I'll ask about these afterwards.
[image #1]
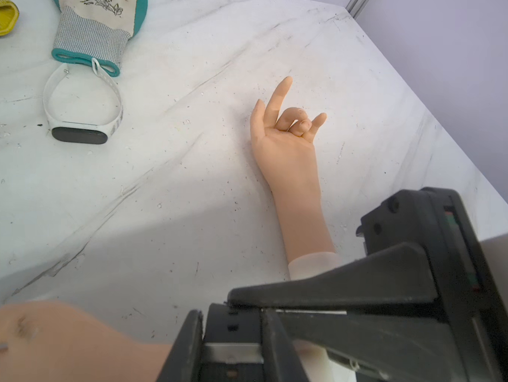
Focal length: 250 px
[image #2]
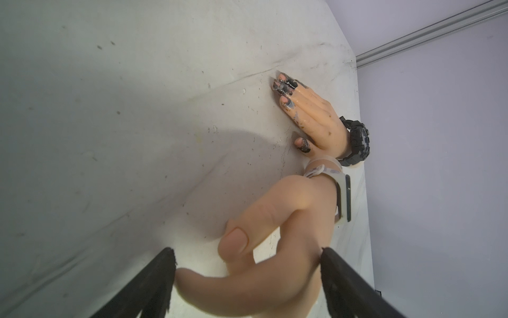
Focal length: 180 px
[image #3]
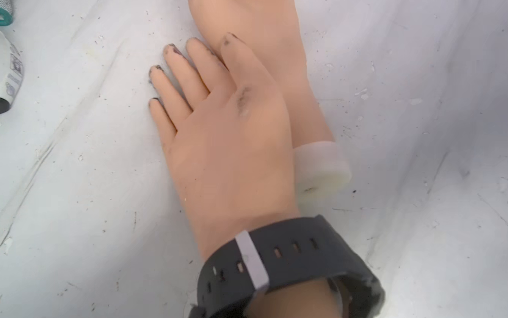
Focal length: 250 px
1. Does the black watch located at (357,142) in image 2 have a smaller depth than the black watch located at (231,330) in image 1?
no
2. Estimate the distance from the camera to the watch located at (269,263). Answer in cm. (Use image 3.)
8 centimeters
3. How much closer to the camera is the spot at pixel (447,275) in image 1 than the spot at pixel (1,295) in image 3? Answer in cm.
4 centimeters
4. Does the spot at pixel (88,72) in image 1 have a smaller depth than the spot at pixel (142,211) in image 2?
no
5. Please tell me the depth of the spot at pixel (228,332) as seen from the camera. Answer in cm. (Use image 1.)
9 centimeters
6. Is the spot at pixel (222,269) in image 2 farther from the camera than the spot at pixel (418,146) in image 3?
no
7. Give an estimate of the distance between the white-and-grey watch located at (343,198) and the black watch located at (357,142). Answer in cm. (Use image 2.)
14 centimeters
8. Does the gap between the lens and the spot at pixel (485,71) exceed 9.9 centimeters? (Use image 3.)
yes
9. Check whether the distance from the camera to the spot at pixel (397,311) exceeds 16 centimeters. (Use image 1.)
no
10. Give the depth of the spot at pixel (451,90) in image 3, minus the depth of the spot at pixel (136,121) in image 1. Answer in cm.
-5 centimeters
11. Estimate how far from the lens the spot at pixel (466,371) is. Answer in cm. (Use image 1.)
9 centimeters
